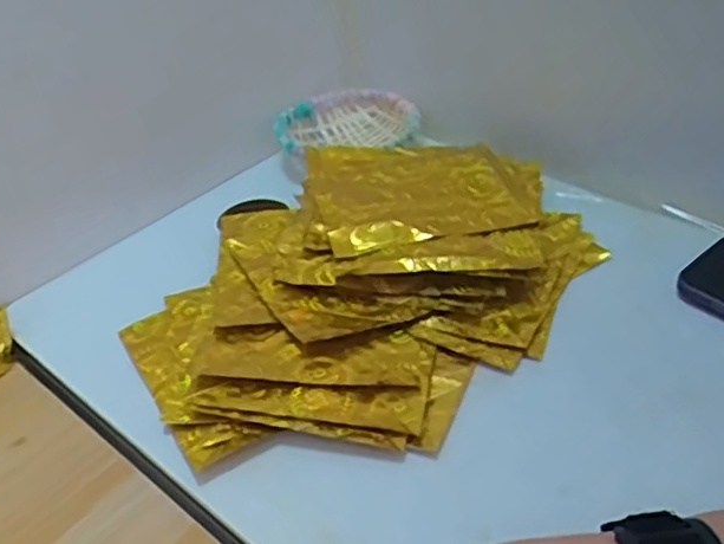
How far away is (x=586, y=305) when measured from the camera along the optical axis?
19.16 inches

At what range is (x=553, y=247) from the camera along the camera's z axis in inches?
20.94

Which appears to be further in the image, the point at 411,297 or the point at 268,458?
the point at 411,297

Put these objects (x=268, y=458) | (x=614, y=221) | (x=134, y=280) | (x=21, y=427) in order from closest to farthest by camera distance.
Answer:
(x=268, y=458), (x=21, y=427), (x=614, y=221), (x=134, y=280)

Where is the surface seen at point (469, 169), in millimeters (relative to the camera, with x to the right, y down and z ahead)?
(83, -79, 570)

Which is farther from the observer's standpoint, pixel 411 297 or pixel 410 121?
pixel 410 121

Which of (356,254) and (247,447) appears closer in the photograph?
(247,447)

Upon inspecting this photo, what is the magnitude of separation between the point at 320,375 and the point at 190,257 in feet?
0.820

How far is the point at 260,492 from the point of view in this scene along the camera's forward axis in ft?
1.260

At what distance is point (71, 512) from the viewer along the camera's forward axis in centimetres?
41.1

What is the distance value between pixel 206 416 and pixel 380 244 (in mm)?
164

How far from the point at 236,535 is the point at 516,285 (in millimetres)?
235

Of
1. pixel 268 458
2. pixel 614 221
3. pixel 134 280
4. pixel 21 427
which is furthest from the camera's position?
pixel 134 280

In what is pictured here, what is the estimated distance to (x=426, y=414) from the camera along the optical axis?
418 mm

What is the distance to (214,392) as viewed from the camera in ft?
1.427

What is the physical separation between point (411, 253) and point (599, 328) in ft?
0.432

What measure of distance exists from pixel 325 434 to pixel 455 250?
155 mm

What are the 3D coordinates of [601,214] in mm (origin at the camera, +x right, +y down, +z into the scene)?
(183, -44, 566)

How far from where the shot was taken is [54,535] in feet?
1.317

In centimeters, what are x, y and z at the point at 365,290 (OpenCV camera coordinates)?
(0.2, 1.2, 48.9)

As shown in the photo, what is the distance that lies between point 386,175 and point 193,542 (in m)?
0.303

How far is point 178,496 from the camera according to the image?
1.313ft

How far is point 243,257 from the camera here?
54.0 centimetres
